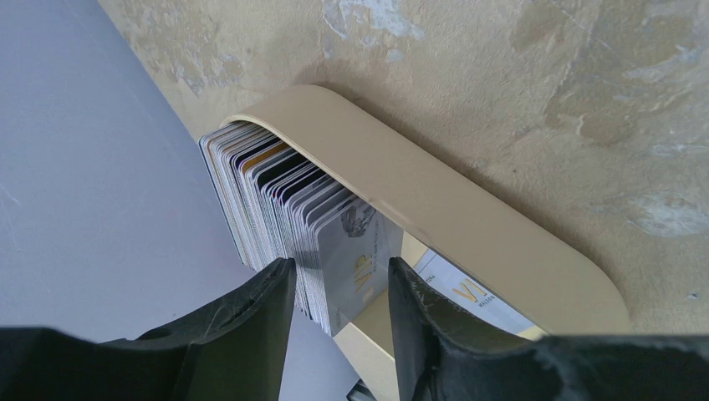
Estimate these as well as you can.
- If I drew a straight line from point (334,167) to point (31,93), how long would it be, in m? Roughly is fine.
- 0.29 meters
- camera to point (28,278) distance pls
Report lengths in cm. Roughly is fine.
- 26 centimeters
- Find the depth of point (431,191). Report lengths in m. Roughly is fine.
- 0.13 meters
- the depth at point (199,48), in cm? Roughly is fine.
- 21 centimeters
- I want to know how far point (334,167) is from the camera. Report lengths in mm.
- 125 millimeters
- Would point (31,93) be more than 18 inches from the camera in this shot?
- no
